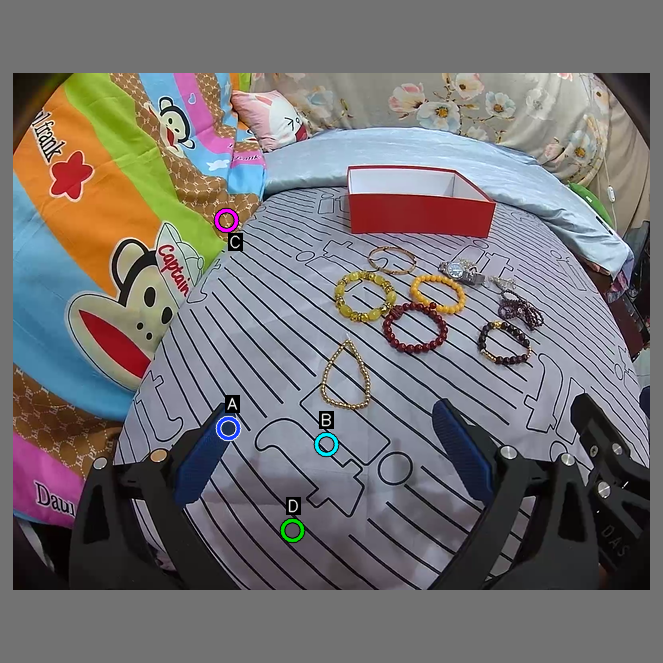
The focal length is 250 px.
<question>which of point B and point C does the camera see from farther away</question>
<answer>Point C</answer>
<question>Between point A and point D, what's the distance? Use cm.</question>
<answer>~10.2 cm</answer>
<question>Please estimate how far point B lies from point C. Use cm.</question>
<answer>~50.5 cm</answer>
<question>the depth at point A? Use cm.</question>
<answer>~10.4 cm</answer>
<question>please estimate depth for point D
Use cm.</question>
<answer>~13.0 cm</answer>
